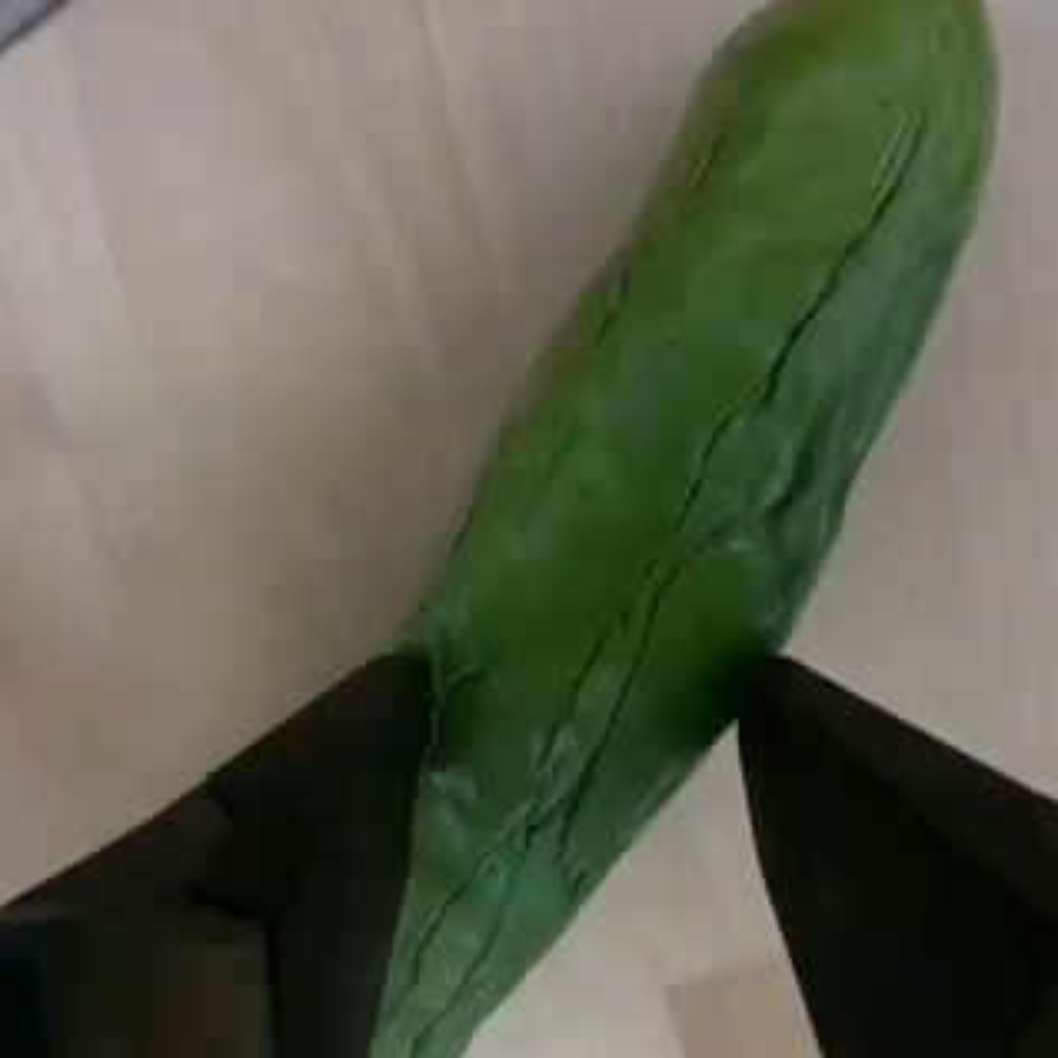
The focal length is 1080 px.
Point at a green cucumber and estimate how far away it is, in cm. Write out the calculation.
Pixel: (690, 487)
Edges: (490, 454), (799, 609)
Size in the image = √((799 - 490)² + (609 - 454)²) = 346 px
True size ≈ 3.1 cm
Depth = focal length · true size / size in the image = 1080 · 3.1 / 346 = 9.7 cm
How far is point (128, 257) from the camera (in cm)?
10.5
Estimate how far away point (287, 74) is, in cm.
10.0
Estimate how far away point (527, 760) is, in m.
0.098
